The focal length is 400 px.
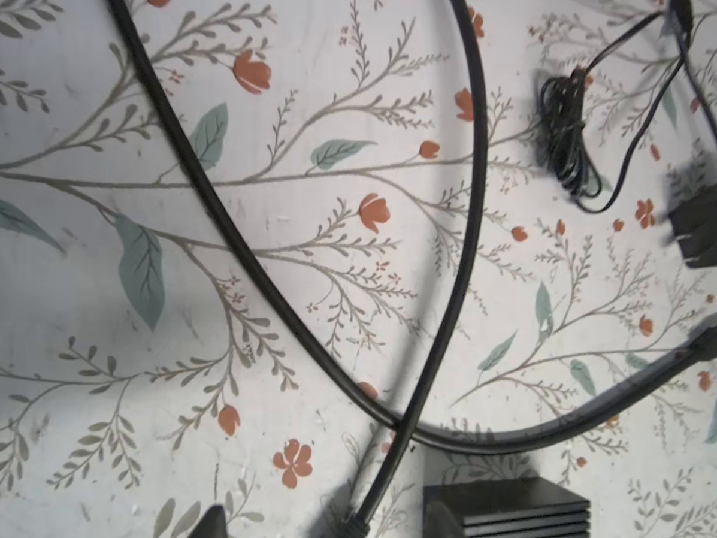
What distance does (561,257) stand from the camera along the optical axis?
0.22m

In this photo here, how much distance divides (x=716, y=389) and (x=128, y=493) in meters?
0.32

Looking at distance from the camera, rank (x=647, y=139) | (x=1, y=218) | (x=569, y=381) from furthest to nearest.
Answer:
(x=647, y=139)
(x=569, y=381)
(x=1, y=218)

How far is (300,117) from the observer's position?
17.6 centimetres

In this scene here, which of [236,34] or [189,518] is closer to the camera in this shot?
[189,518]

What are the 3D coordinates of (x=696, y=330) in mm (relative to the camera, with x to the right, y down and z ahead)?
(201, 35, 258)

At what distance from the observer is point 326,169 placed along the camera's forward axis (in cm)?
17.8

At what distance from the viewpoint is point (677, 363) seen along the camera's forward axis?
24.1 centimetres

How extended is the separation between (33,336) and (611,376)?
0.883 feet

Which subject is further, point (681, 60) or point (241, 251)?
point (681, 60)

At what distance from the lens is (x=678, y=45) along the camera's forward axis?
271 mm

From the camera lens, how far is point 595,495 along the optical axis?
0.704ft

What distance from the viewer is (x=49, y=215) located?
13.5 cm

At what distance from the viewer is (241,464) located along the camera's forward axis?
14.9 centimetres

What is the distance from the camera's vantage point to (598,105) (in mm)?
247

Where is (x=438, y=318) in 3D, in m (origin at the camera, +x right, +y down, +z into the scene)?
(0.036, 0.022, 0.191)

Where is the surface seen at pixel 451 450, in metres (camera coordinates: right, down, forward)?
(0.040, 0.076, 0.179)

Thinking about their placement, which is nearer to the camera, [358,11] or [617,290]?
[358,11]

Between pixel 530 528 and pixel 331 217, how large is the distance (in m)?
0.14

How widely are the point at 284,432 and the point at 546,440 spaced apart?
0.13 m

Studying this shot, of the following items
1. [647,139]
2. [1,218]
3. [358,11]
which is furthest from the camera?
[647,139]

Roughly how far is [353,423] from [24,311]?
129mm

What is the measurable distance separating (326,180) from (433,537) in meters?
0.13
